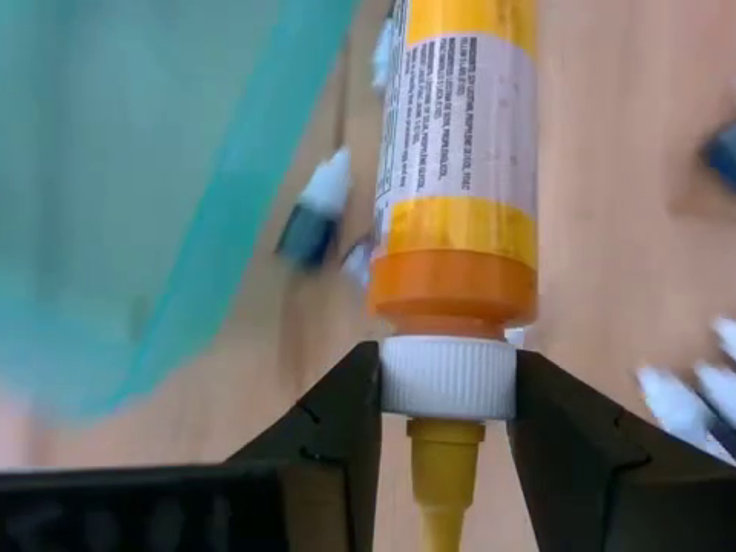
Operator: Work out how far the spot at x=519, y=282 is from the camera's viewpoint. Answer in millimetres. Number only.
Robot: 92
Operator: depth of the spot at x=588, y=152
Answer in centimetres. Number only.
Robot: 19.3
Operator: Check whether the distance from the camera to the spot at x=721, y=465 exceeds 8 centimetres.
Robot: nope
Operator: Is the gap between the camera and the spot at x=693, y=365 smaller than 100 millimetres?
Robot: nope
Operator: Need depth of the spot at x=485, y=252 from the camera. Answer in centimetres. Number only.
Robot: 9.0
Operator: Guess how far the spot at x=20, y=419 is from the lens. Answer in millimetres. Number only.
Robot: 222
